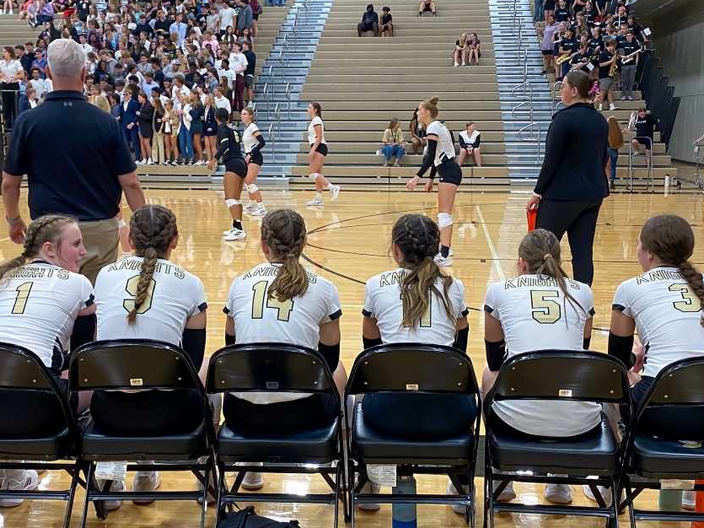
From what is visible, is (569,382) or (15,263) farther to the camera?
(15,263)

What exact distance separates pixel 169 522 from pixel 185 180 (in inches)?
534

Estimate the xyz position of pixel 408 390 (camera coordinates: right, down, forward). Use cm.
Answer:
(19, 43, 253)

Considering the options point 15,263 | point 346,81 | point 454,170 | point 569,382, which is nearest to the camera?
point 569,382

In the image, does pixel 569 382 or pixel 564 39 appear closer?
pixel 569 382

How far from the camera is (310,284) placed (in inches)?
111

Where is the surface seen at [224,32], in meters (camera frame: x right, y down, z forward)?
(-3.37, -6.12, 19.58)

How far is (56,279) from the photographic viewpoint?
2854 millimetres

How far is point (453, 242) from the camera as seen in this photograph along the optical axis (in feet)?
28.9

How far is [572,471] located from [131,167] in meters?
2.61

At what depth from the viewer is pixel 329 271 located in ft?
23.9

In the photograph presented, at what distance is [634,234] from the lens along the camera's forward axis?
932 centimetres

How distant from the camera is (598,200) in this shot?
5010mm

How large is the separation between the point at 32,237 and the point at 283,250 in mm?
1024

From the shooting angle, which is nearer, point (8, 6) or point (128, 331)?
point (128, 331)

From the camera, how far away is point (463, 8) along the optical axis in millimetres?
21776

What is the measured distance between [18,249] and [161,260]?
245 inches

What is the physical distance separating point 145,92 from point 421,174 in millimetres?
11320

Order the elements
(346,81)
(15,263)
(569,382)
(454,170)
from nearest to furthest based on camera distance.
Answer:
(569,382)
(15,263)
(454,170)
(346,81)

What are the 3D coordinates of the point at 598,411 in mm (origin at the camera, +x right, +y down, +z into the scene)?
(882, 527, 2656)

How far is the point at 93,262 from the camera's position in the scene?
3.93 m

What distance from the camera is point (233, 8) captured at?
20.5 metres

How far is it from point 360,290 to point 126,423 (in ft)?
13.2
